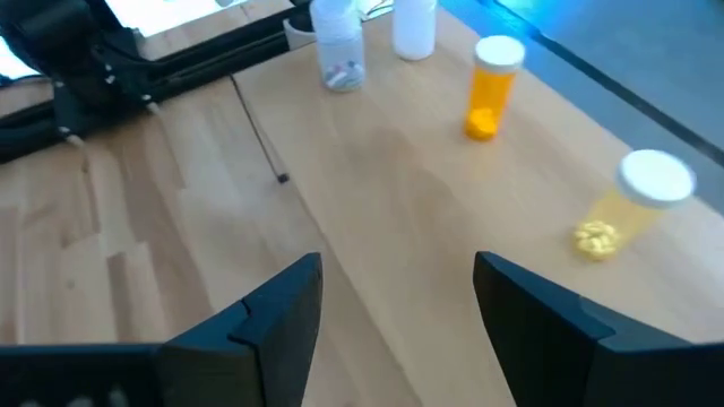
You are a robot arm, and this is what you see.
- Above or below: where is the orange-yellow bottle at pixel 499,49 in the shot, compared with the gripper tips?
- Above
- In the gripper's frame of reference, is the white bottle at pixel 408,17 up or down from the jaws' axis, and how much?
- Up by 9.1 centimeters
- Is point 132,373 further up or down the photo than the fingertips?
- Down
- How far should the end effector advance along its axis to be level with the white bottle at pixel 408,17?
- 20.5 centimeters
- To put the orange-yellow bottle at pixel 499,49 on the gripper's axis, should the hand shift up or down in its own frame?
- Up
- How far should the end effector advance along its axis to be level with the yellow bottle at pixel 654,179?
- 4.6 centimeters
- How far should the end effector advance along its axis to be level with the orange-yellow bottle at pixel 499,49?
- 12.2 centimeters
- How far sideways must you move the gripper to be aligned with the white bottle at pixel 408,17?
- Right by 1.8 centimeters
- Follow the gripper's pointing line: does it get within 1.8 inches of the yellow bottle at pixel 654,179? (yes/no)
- No
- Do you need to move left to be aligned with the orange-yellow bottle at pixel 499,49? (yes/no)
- No
